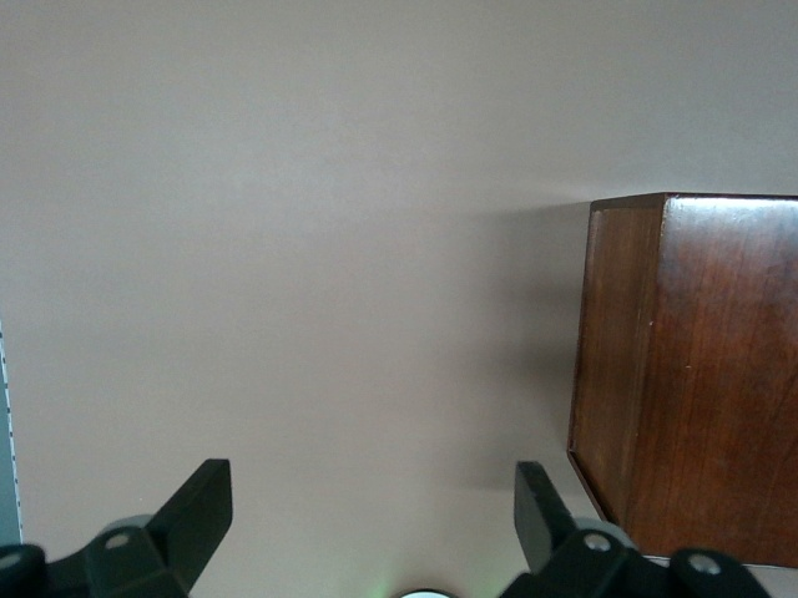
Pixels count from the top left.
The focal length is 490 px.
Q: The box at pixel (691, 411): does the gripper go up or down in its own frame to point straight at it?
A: down
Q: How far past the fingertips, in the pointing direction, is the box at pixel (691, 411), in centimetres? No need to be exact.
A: 27 cm
